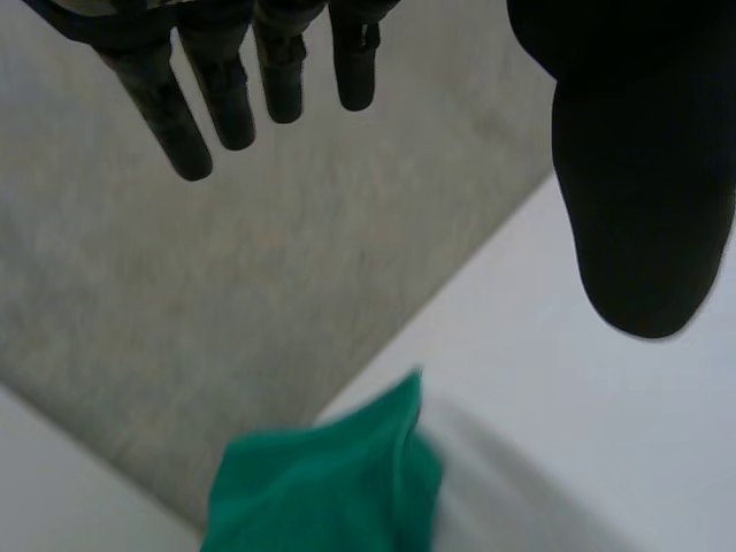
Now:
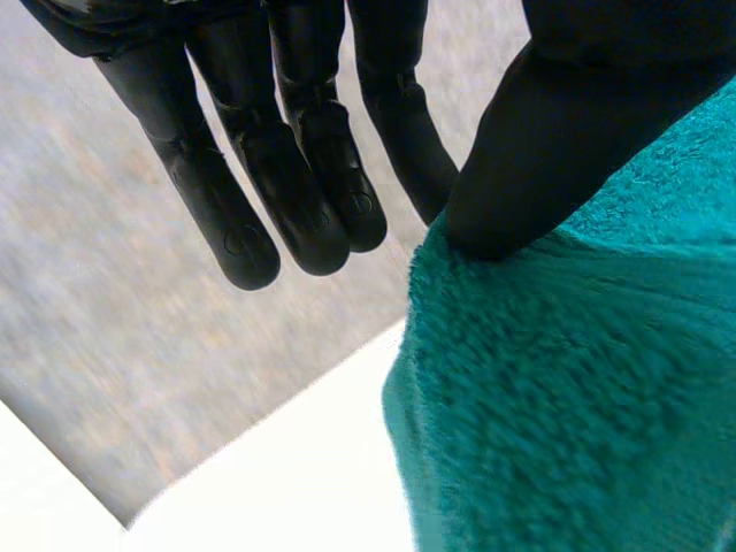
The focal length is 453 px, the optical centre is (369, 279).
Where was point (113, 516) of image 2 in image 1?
[189, 529]
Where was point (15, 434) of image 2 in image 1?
[47, 441]
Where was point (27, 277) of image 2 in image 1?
[23, 239]
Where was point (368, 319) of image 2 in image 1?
[456, 235]
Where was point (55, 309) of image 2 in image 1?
[68, 276]
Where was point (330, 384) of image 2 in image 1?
[429, 319]
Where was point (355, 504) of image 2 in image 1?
[566, 436]
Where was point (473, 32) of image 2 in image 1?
out of view
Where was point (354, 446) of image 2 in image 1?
[513, 369]
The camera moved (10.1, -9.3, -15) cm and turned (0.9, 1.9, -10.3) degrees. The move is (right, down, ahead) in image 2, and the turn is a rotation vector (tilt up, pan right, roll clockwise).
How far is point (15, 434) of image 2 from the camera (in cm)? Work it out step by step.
Match in image 1: (47, 441)
Lens distortion: small
Without the rotation = (47, 441) rotated by (-0.9, -1.9, 10.3) degrees = (-3, 390)
Parallax in y = 390 - 434 = -44 px
Pixels from centre = 390 - 279 = 111 px
Depth = (focal length * move down - pixels from centre * move ahead) / parallax = (453 * (-9.3) - 111 * (-15)) / (-44) = (-4212.9 - (-1665)) / (-44) = -2547.9 / (-44) = 57.9 cm
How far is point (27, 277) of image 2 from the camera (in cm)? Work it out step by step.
Match in image 1: (23, 239)
Lens distortion: small
Without the rotation = (23, 239) rotated by (-0.9, -1.9, 10.3) degrees = (12, 181)
Parallax in y = 181 - 277 = -96 px
Pixels from centre = 181 - 279 = -98 px
Depth = (focal length * move down - pixels from centre * move ahead) / parallax = (453 * (-9.3) - (-98) * (-15)) / (-96) = (-4212.9 - 1470) / (-96) = -5682.9 / (-96) = 59.2 cm
